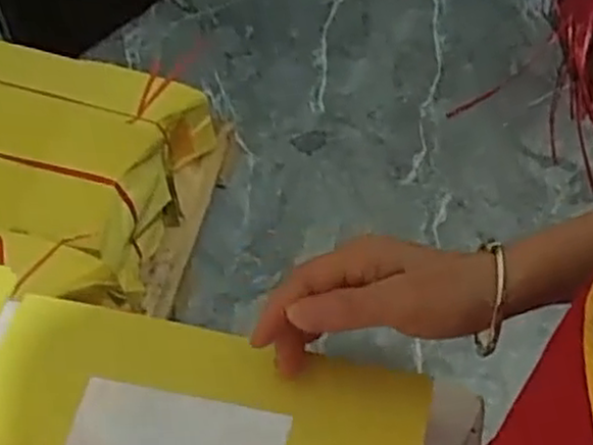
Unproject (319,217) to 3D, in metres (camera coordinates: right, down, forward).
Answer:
(0.054, -0.008, 1.686)

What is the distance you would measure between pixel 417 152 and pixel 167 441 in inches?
58.38

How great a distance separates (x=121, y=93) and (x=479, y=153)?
83.4 cm

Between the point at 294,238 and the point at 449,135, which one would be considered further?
the point at 449,135

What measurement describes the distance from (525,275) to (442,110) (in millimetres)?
1523

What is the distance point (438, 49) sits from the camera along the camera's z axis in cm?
204.5

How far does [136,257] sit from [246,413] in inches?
40.75

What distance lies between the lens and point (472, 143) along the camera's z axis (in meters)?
1.82

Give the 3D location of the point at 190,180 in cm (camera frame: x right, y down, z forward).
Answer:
(-21.6, -8.4, 160.8)

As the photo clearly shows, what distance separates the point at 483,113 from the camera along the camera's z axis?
6.194ft

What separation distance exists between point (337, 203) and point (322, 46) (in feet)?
1.70

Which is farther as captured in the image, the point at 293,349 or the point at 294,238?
the point at 294,238

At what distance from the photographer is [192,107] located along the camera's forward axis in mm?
1489

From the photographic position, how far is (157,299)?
1440 mm

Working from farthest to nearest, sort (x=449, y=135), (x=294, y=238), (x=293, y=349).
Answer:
(x=449, y=135) → (x=294, y=238) → (x=293, y=349)

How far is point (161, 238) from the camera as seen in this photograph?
4.775 feet

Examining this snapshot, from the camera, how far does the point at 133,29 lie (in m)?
1.99

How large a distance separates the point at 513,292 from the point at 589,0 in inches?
69.38

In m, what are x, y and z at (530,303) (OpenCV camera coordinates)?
(0.121, 0.042, 0.383)

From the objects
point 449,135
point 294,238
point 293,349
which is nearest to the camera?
point 293,349

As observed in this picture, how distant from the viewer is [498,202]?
1.70 m

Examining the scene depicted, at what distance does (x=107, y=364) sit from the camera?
15.46 inches
